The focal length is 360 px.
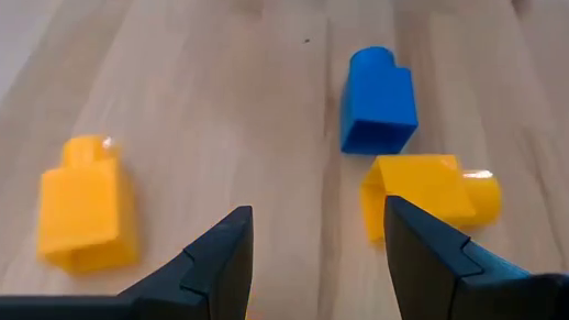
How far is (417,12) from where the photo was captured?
266 mm

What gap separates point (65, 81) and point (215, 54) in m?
0.092

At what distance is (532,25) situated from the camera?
27.0 centimetres

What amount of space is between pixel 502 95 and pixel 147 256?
22.9cm

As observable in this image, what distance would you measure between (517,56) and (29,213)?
12.28 inches

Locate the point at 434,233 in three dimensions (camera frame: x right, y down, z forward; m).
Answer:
(0.032, 0.016, 0.078)

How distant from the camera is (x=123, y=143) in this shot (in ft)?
0.619

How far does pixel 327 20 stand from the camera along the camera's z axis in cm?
25.3

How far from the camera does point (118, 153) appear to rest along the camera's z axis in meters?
0.185

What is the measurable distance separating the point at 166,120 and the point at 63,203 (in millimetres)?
76

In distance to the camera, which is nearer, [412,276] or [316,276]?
[412,276]

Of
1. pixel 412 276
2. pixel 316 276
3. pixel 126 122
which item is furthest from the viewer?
pixel 126 122

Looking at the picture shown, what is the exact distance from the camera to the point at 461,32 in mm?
259

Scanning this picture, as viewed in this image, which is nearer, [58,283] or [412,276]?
[412,276]

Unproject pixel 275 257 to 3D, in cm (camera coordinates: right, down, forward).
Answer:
(-0.5, 4.5, 16.5)

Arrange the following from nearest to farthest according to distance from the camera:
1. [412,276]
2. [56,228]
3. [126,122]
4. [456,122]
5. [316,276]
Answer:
[412,276]
[56,228]
[316,276]
[126,122]
[456,122]

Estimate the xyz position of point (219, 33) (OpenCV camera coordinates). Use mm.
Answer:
(-44, -85, 238)

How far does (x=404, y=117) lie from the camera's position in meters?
0.173

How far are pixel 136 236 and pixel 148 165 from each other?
0.040 meters

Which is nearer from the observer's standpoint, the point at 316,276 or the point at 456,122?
the point at 316,276

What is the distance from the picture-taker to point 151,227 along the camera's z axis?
0.167 meters

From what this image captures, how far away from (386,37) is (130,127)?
17.8 cm

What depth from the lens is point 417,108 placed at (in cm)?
21.9
